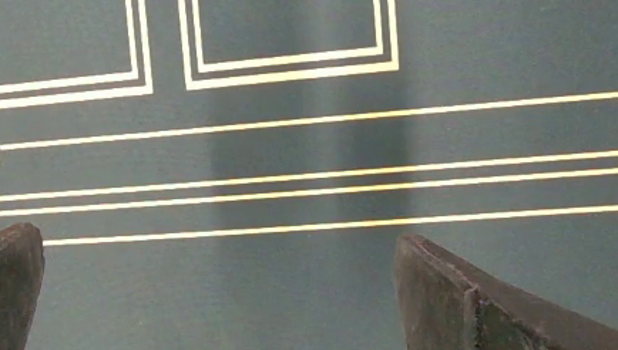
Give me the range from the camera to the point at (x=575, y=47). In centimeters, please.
Maybe 22.2 centimeters.
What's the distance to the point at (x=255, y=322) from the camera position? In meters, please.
Approximately 0.236 meters.
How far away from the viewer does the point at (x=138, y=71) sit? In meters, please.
Roughly 0.227 meters.
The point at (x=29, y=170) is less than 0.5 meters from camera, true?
Yes.
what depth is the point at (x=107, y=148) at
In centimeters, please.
23.0 centimeters from the camera.
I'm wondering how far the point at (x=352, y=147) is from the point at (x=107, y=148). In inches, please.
roughly 3.7 inches
